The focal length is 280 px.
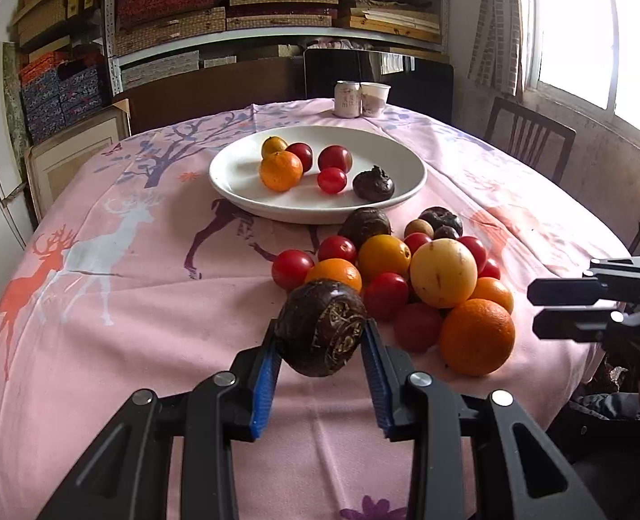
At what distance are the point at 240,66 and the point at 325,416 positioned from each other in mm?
1387

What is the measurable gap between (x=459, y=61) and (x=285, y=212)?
184.4 cm

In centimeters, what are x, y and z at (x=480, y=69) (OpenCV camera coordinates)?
(94.6, -112.1, 113.4)

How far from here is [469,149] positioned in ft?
1.48

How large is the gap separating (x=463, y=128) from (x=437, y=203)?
159.4cm

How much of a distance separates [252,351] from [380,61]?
1562 millimetres

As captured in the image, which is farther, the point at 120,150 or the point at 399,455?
the point at 120,150

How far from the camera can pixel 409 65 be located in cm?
122.0

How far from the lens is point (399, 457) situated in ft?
0.34

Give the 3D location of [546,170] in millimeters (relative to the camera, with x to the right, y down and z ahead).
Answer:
(818, -323, 710)

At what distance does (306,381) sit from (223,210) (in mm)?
208

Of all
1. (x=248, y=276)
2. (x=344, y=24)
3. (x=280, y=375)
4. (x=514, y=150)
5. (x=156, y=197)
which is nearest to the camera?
(x=280, y=375)

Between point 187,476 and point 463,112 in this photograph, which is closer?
point 187,476

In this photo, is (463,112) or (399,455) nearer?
(399,455)

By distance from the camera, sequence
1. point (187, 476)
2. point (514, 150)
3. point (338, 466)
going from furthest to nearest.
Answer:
point (514, 150) → point (338, 466) → point (187, 476)

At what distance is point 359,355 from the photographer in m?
0.16

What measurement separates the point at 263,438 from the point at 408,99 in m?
1.67

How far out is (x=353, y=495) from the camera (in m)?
0.09

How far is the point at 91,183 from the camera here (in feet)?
1.20

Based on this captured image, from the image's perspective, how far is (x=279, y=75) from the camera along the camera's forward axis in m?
1.11

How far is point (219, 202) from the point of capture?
11.59 inches

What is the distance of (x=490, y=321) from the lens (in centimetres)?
12.5

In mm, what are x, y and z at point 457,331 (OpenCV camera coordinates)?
(75, 39, 134)
